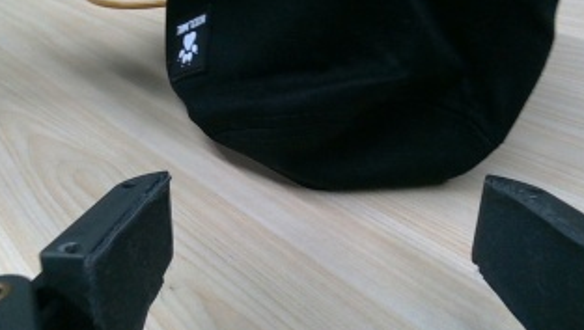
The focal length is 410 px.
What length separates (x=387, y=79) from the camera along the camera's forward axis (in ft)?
0.503

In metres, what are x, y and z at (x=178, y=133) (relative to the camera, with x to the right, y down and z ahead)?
(-0.064, -0.018, 0.227)

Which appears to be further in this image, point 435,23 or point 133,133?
point 133,133

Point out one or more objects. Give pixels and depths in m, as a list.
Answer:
- small white label [189, 43]: 0.185 m

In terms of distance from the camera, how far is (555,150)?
203mm

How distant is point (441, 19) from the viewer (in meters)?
0.148

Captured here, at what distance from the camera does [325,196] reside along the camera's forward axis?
7.29 inches

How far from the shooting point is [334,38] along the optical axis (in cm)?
15.5

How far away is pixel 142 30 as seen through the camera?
34.4 cm

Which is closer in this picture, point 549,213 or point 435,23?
point 549,213

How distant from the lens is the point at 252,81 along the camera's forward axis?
17.4 cm

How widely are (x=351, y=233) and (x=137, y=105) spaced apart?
6.38 inches

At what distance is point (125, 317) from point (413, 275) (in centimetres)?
11.2

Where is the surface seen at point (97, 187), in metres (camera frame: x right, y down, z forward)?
(-0.095, 0.011, 0.196)

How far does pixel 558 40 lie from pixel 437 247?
0.738 ft

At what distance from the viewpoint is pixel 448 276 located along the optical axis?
0.151m

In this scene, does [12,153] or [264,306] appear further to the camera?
[12,153]

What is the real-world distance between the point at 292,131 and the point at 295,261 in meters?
0.054
